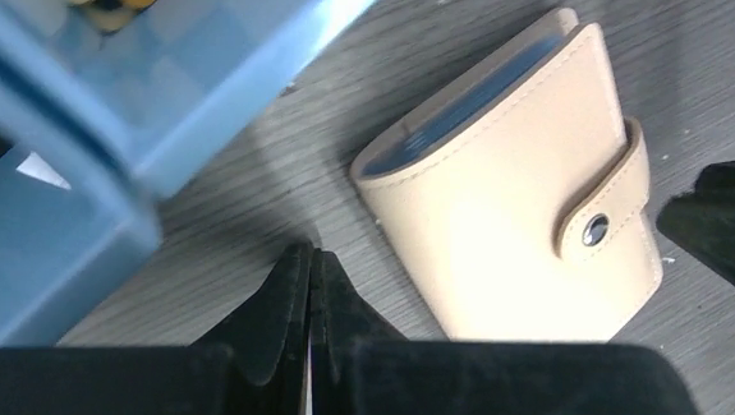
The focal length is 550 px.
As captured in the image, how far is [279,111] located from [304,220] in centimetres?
3.1

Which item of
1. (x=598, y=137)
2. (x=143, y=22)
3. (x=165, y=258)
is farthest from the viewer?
(x=598, y=137)

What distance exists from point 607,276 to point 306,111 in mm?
112

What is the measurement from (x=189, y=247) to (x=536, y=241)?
0.094m

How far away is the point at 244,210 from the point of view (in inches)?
5.43

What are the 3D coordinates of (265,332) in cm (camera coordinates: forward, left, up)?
(8.6, 1.6, -1.9)

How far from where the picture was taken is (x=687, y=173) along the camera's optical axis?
0.715ft

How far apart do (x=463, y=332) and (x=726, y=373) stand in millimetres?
216

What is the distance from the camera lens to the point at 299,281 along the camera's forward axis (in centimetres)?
11.5

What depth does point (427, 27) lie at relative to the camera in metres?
0.141

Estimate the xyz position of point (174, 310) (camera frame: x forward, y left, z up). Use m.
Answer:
(0.140, 0.050, -0.027)

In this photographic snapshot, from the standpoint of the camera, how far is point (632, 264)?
187 millimetres

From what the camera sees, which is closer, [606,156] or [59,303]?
[59,303]

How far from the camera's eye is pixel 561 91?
0.463 ft

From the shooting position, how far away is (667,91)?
0.193m

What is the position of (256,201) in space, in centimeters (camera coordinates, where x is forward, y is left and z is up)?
(13.8, 2.8, 0.2)

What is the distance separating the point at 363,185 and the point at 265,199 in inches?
0.99

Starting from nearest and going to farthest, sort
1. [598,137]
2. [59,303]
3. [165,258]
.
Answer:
[59,303] < [165,258] < [598,137]

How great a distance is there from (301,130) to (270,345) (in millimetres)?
68

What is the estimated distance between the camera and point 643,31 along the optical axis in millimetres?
177

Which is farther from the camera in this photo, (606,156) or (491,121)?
(606,156)

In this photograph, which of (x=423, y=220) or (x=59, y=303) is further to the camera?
(x=423, y=220)

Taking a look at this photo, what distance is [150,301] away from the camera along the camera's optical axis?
136mm
